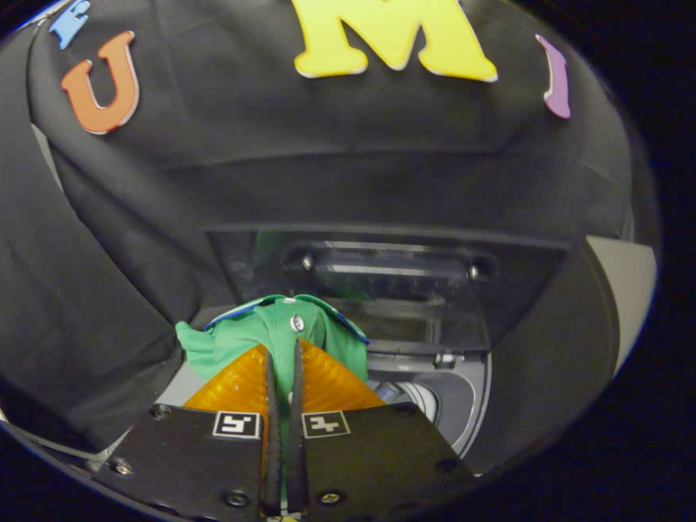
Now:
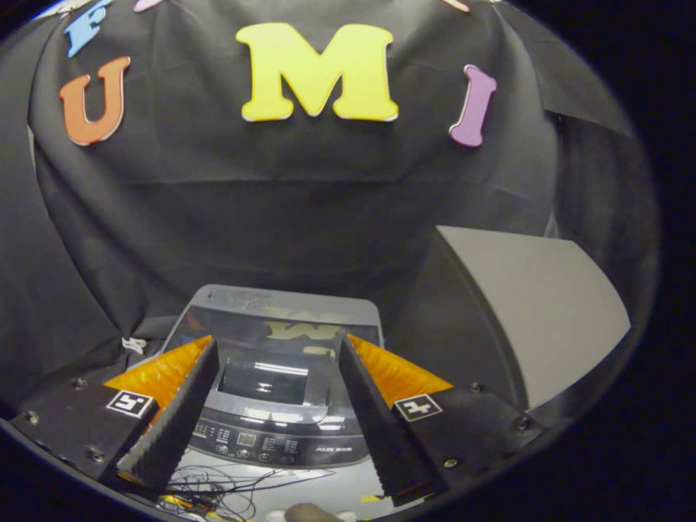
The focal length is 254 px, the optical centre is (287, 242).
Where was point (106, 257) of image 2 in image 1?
[151, 251]
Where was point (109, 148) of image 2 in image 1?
[132, 132]
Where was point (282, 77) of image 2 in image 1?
[343, 23]
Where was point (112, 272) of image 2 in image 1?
[161, 266]
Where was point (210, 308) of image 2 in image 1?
hidden
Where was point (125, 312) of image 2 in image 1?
[178, 306]
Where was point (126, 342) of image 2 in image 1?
[180, 334]
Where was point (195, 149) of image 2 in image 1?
[241, 118]
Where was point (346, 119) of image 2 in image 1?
[439, 75]
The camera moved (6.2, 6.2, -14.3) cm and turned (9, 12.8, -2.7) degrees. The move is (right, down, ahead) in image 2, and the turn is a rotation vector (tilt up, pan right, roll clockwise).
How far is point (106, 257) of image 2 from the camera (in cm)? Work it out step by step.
In image 1: (151, 251)
Lens distortion: too large to triangulate
Estimated depth ≈ 82.6 cm
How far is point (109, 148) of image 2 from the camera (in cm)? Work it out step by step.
In image 1: (132, 132)
Lens distortion: too large to triangulate
Estimated depth ≈ 58.0 cm
